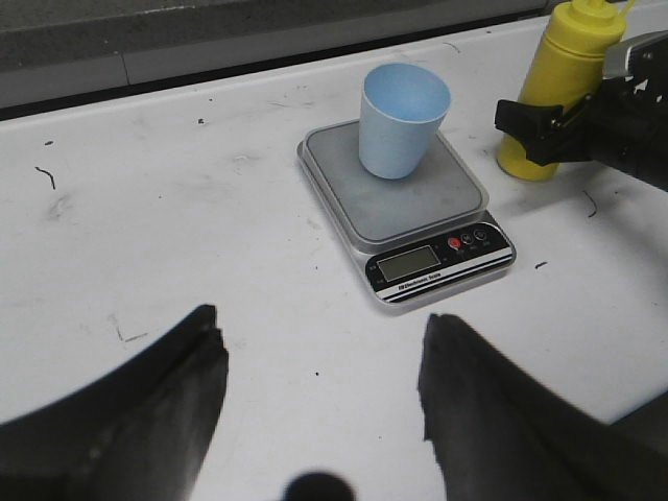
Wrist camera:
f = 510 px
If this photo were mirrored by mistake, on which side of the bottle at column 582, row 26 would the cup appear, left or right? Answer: right
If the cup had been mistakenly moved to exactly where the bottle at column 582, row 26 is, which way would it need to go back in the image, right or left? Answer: left
